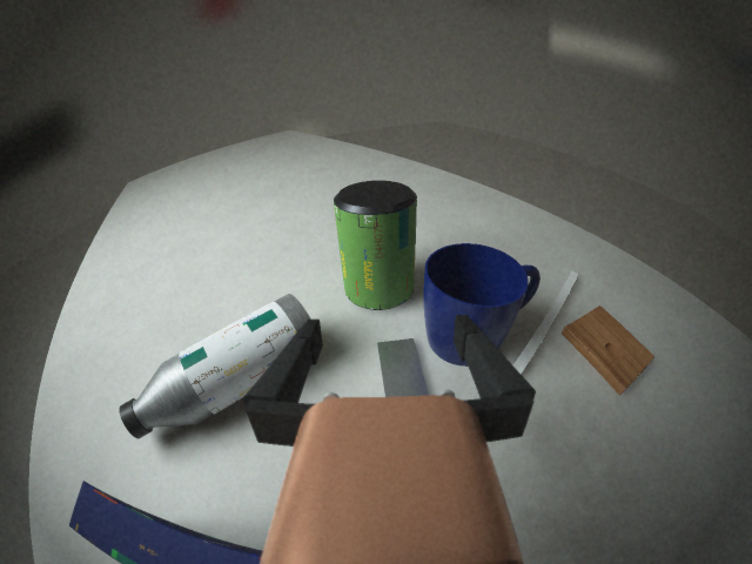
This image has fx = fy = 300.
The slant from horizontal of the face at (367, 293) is 90°.
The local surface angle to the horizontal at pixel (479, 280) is 85°.
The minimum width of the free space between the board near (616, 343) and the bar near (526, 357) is 13 mm.
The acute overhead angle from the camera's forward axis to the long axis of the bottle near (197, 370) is 50°.
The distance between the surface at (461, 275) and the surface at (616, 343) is 176 mm.
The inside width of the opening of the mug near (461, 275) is 78 mm.
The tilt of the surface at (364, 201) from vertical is 89°.
